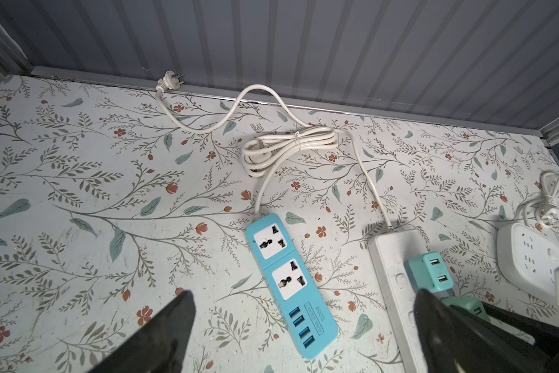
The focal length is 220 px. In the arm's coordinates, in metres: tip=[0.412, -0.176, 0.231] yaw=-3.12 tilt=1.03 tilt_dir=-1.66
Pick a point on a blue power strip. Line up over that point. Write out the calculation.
Blue power strip: at (288, 279)
Spot straight below the gripper: (269, 317)
Error right in the picture ≈ 0.018 m
Error up in the picture ≈ 0.037 m
Picture right, in the arm's axes = (cos(yaw), sin(yaw)) = (cos(-3.12), sin(-3.12)) = (-1.000, -0.022)
Picture up, in the arm's axes = (-sin(yaw), cos(yaw)) = (0.022, -1.000)
Move = error right · picture right + error up · picture up = 0.018 · (-1.000, -0.022) + 0.037 · (0.022, -1.000) = (-0.017, -0.037) m
New position = tip + move = (0.412, -0.176) + (-0.017, -0.037) = (0.395, -0.213) m
Length of the move = √((-0.017)² + (-0.037)²) = 0.041 m
Already lined up (within 0.02 m)? 0.041 ≥ 0.02, so no
